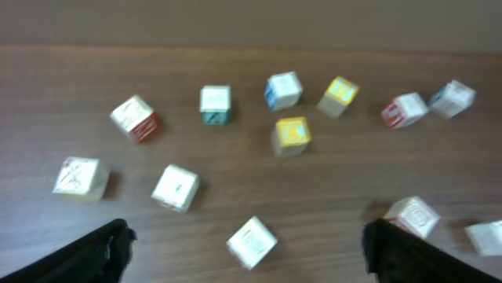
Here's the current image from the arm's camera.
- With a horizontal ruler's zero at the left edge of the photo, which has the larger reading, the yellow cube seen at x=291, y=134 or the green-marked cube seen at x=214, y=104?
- The yellow cube.
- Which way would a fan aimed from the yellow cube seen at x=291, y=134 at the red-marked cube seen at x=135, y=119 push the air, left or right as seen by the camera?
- Left.
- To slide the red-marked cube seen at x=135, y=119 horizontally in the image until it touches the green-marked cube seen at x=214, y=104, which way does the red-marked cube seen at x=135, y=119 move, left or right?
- Right.
